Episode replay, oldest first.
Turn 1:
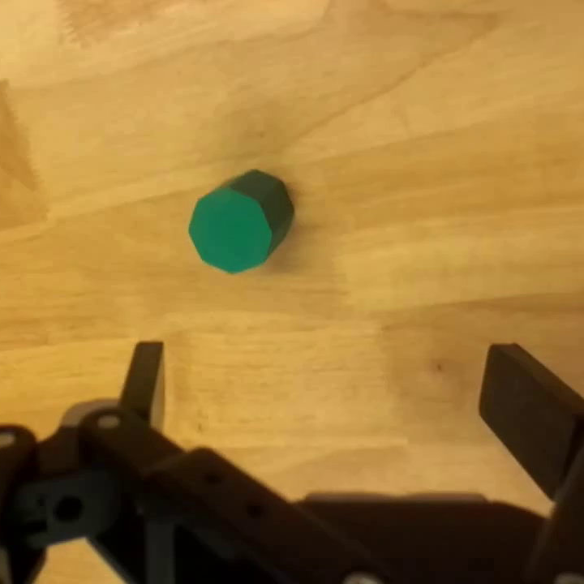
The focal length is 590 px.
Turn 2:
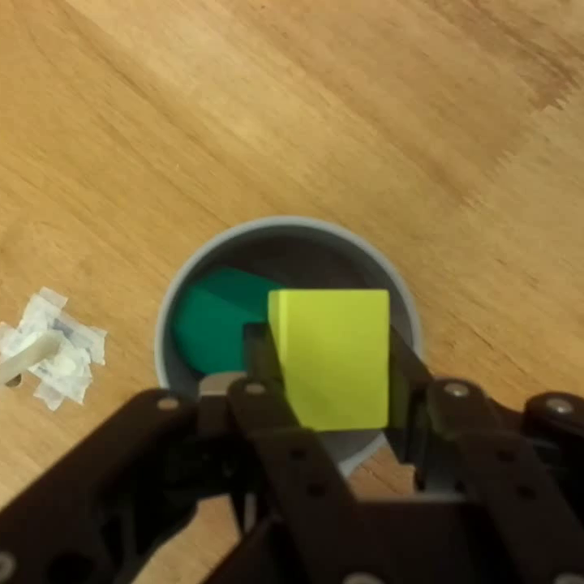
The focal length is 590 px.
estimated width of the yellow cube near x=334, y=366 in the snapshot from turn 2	0.028 metres
